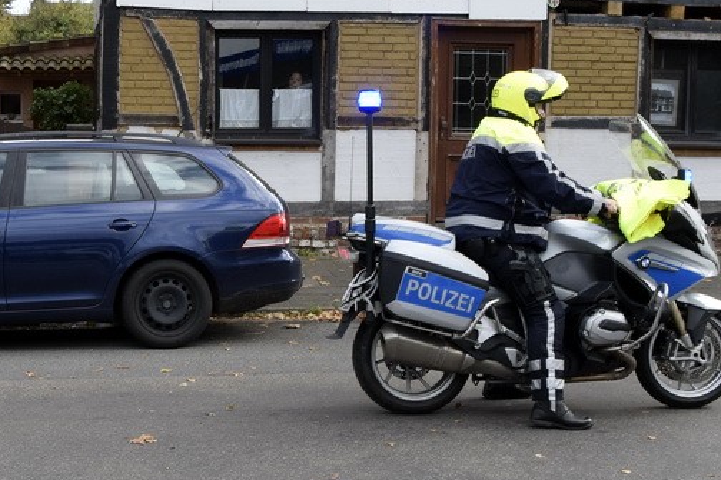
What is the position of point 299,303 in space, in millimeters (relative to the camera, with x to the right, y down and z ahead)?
(-543, 568, 11934)

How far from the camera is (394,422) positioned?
280 inches

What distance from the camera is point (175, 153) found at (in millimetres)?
9805

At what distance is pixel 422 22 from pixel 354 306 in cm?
866

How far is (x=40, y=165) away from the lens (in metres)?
9.51

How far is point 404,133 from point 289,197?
1.49 metres

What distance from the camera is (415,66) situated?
49.9 feet

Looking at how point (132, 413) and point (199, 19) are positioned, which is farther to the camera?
point (199, 19)

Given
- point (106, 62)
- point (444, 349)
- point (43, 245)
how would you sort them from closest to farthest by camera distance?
point (444, 349) < point (43, 245) < point (106, 62)

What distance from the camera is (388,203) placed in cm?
1521

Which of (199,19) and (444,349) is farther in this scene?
(199,19)

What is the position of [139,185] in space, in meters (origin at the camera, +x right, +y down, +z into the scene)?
(-1.61, -0.40, 9.66)

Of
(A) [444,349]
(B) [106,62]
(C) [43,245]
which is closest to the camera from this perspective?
(A) [444,349]

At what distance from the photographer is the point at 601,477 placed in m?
6.04

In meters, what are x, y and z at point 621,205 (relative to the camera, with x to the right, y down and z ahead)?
(1.35, -0.18, 7.11)

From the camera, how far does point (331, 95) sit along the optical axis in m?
15.0

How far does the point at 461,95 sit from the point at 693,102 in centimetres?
288

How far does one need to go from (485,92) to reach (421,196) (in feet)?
4.68

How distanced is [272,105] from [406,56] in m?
1.60

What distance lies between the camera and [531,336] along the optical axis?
7.02 metres

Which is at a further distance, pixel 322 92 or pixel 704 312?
pixel 322 92

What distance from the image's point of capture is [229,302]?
971cm

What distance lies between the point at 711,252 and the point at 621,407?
1.00m
